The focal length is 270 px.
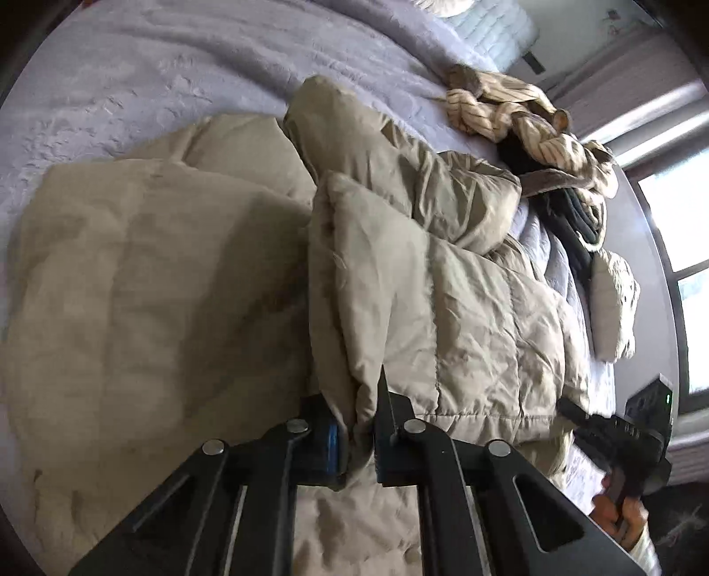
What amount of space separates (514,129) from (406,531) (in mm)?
613

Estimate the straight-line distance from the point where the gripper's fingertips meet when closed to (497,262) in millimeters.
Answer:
187

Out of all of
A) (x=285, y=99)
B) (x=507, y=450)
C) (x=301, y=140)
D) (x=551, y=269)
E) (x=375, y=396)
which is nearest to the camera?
(x=507, y=450)

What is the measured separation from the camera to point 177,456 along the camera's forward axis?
0.081 meters

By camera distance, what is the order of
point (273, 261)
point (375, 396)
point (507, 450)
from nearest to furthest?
point (507, 450)
point (375, 396)
point (273, 261)

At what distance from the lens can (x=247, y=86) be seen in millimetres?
196

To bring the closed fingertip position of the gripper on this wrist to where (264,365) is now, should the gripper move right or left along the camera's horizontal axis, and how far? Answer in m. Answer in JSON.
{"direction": "left", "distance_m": 0.038}

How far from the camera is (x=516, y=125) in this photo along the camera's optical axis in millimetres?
372

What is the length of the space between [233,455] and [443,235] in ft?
0.653

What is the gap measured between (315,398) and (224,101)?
10.26 inches

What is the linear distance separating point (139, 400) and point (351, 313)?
0.309ft

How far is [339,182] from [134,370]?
0.120 metres

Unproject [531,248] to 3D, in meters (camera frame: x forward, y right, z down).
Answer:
(0.347, 0.267, -0.079)

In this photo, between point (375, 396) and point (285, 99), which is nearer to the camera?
point (375, 396)

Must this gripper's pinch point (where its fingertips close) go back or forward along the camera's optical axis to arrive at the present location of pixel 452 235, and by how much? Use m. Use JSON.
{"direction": "forward", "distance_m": 0.074}

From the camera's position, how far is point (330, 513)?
0.115m

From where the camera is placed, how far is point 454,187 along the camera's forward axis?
19.8 cm

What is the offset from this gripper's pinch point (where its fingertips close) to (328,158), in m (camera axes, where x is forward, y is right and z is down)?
(0.024, -0.017, -0.124)

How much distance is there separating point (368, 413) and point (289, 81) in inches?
12.30

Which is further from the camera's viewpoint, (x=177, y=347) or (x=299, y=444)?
(x=177, y=347)

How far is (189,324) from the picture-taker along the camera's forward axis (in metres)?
0.094

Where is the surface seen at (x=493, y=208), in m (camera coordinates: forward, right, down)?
(0.210, 0.123, -0.081)

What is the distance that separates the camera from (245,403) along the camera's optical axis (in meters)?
0.101

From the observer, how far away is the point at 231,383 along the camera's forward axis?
10.0 cm

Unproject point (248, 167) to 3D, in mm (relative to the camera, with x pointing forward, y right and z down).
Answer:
(123, -57, -70)

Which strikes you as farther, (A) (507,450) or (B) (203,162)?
(B) (203,162)

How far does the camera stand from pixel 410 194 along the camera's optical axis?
0.185 m
